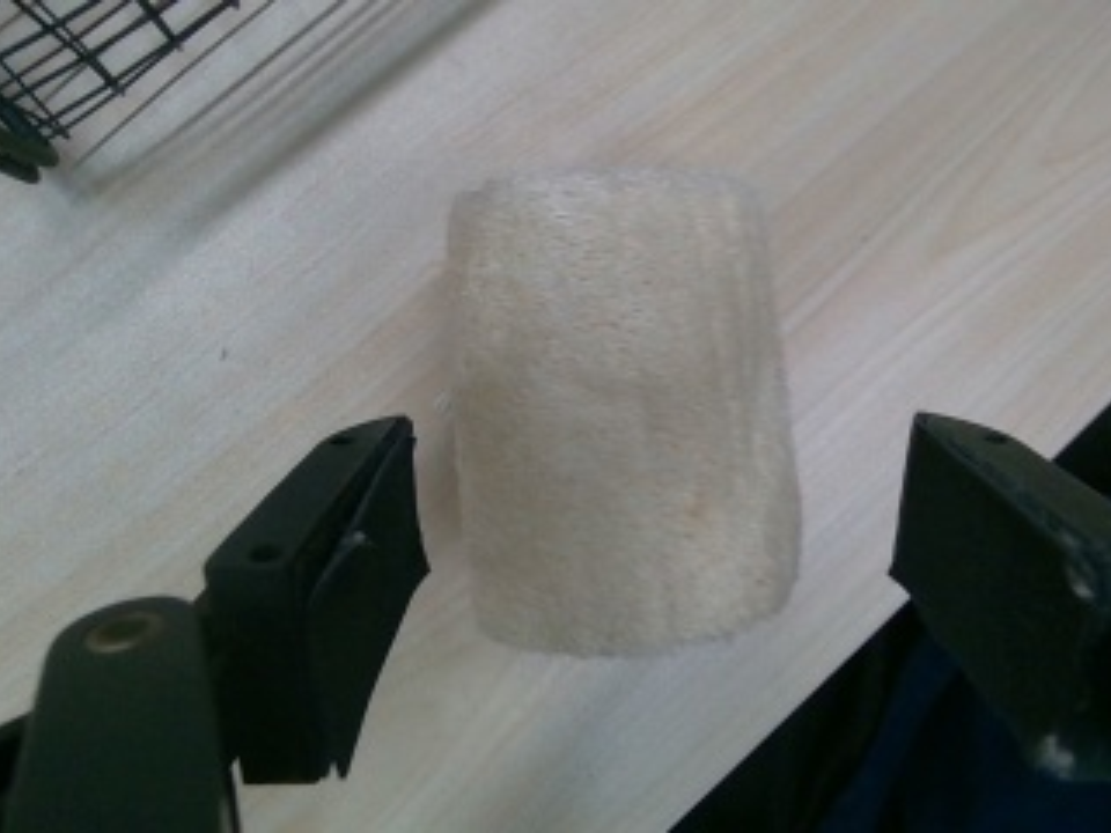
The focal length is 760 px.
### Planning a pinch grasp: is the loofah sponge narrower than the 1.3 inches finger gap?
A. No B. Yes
A

